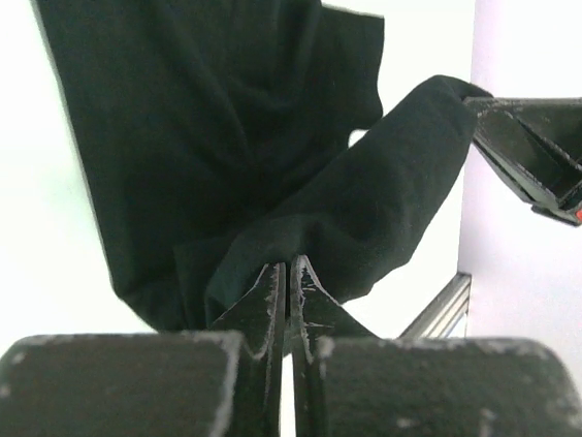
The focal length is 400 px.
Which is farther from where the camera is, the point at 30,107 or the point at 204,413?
the point at 30,107

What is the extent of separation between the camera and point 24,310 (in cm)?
17.7

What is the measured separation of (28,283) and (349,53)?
0.842 ft

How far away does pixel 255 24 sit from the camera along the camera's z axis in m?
0.23

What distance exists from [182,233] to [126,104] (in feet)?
0.25

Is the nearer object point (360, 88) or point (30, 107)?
point (30, 107)

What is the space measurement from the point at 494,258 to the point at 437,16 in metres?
0.44

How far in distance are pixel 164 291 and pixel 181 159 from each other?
0.07m

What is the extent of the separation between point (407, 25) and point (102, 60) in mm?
339

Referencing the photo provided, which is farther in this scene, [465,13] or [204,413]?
[465,13]

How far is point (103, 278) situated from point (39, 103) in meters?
0.09

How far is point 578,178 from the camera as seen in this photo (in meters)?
0.23

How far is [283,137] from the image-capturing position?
0.902 ft

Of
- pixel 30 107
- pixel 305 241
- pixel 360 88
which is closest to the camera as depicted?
pixel 305 241

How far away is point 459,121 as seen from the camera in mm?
225

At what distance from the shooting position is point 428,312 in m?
0.62

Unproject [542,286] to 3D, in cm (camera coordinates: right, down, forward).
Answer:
(43.0, 11.6, 68.2)

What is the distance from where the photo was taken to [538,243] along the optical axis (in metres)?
0.66

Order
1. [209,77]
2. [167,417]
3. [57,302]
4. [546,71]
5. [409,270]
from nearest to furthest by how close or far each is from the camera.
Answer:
1. [167,417]
2. [57,302]
3. [209,77]
4. [409,270]
5. [546,71]

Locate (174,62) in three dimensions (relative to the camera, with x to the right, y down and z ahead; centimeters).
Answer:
(-6.0, -8.0, 20.5)

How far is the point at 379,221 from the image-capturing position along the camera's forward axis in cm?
17.6

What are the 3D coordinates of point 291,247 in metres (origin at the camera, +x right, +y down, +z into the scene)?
(0.000, 0.010, 0.139)

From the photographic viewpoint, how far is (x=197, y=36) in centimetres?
21.3
